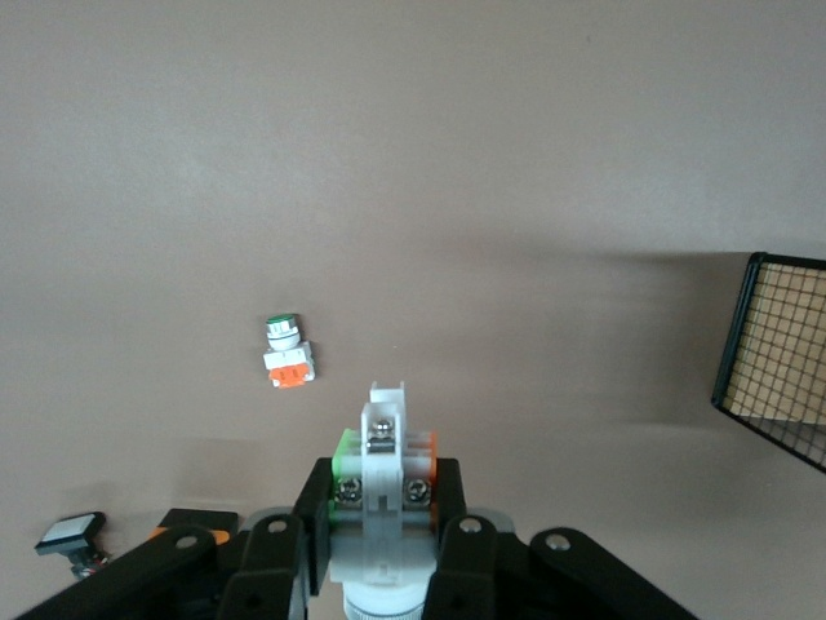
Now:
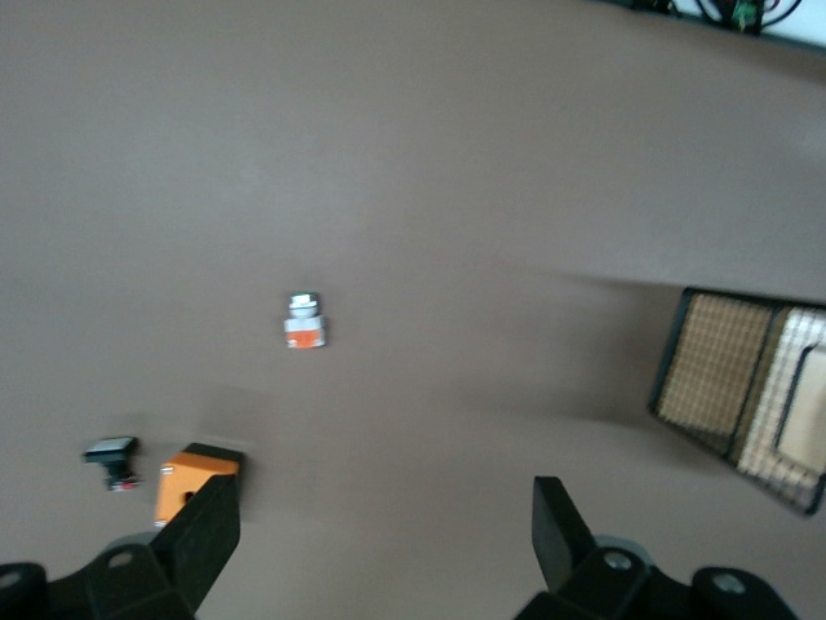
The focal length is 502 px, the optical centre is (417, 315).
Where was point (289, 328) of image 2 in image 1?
[270, 365]
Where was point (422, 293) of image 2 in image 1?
[430, 299]
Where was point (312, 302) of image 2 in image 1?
[294, 329]
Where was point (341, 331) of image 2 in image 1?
[333, 357]
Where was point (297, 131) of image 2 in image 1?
[243, 107]
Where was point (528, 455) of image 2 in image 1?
[576, 473]
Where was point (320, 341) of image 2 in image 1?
[309, 375]
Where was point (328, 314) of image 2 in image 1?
[315, 338]
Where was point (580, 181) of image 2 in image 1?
[615, 134]
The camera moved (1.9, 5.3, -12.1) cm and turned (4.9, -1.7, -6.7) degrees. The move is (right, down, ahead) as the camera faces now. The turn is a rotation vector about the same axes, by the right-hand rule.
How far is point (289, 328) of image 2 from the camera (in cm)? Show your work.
Same point in image 1: (270, 365)
Lens distortion: small
With the camera's turn undone = (270, 365) rotated by (-4.9, 1.7, 6.7) degrees = (277, 391)
Parallax in y = 391 - 328 = 63 px
Pixels from centre = 391 - 315 = 76 px
Depth = (focal length × move down - pixels from centre × move ahead) / parallax = (502 × 5.3 - 76 × (-12.1)) / 63 = (2660.6 - (-919.6)) / 63 = 3580.2 / 63 = 56.8 cm
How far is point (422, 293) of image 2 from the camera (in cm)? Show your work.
Same point in image 1: (430, 299)
Lens distortion: small
With the camera's turn undone = (430, 299) rotated by (-4.9, 1.7, 6.7) degrees = (444, 344)
Parallax in y = 344 - 293 = 51 px
Pixels from centre = 344 - 315 = 29 px
Depth = (focal length × move down - pixels from centre × move ahead) / parallax = (502 × 5.3 - 29 × (-12.1)) / 51 = (2660.6 - (-350.9)) / 51 = 3011.5 / 51 = 59.0 cm
